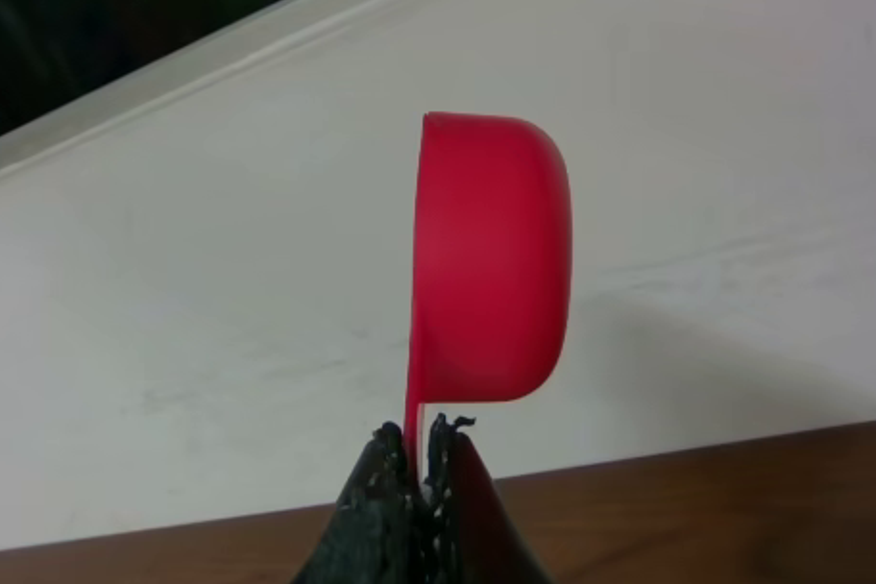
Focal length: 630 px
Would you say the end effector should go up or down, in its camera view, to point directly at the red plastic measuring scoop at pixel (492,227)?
Up
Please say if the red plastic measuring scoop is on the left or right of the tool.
Right
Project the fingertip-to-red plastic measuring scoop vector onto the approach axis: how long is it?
1.6 cm
